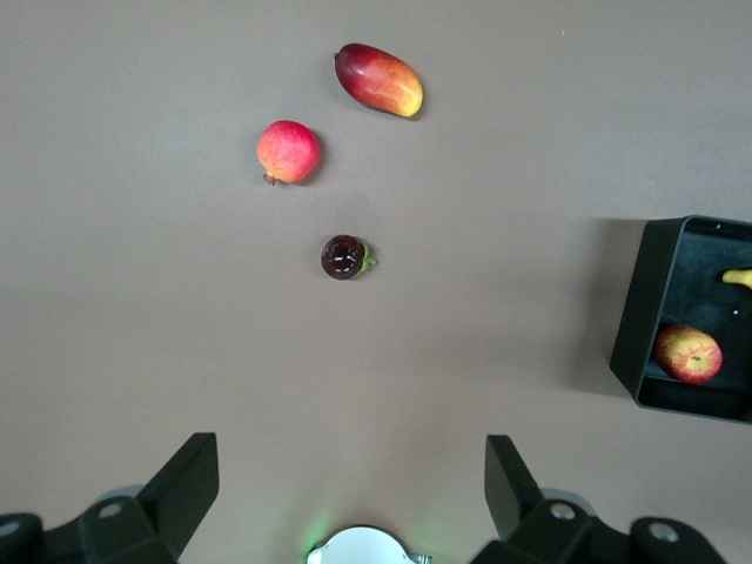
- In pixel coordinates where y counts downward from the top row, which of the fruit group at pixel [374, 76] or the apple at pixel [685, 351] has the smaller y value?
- The fruit group.
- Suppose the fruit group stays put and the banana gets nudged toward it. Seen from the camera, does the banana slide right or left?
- Left.
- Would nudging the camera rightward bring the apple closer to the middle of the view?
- Yes.
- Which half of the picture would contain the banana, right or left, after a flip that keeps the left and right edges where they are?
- Right.
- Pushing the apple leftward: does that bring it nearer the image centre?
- Yes.
